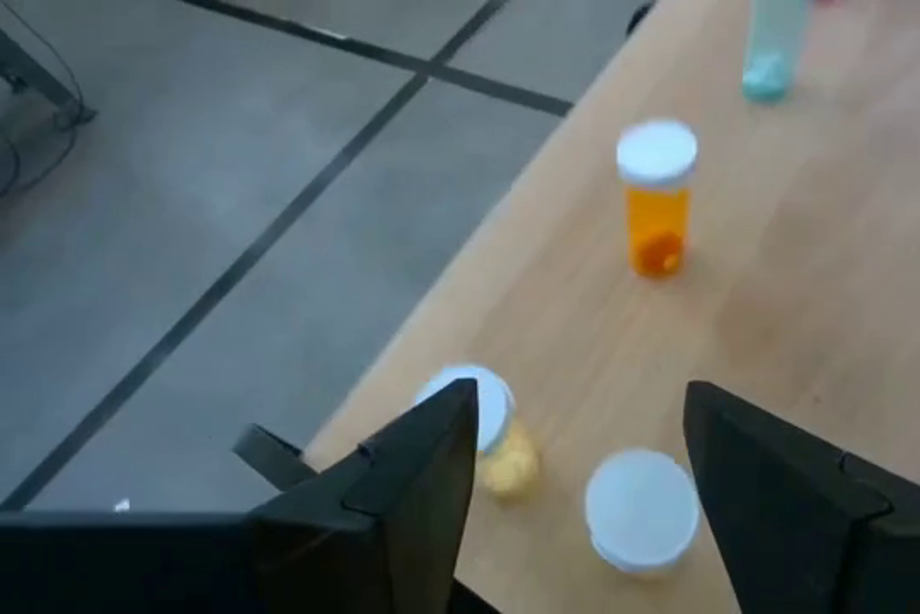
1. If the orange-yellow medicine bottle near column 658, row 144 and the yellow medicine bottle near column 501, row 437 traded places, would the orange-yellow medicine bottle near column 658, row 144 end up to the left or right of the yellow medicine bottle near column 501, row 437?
left
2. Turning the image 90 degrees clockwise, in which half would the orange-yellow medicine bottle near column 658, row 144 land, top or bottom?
bottom
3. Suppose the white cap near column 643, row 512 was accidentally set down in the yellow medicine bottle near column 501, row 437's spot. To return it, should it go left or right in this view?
right
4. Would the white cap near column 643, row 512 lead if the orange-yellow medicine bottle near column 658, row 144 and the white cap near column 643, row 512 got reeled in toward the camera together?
yes
